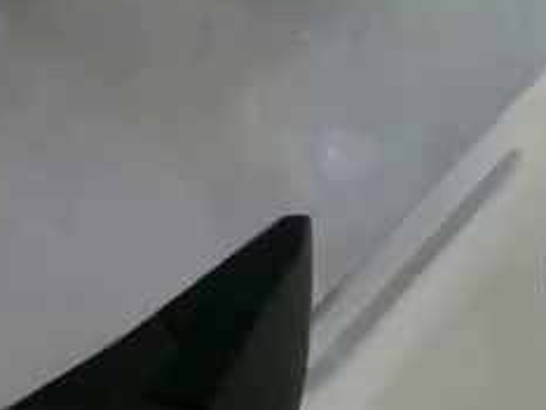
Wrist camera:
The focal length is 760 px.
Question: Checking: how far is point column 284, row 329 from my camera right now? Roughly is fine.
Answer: 9 centimetres

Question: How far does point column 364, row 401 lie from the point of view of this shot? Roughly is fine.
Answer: 17 centimetres

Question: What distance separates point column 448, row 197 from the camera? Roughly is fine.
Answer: 18 centimetres

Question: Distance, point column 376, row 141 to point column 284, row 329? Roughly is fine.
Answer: 11 centimetres

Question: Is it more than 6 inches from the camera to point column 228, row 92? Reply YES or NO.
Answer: YES

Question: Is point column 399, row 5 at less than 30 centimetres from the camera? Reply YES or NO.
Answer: YES

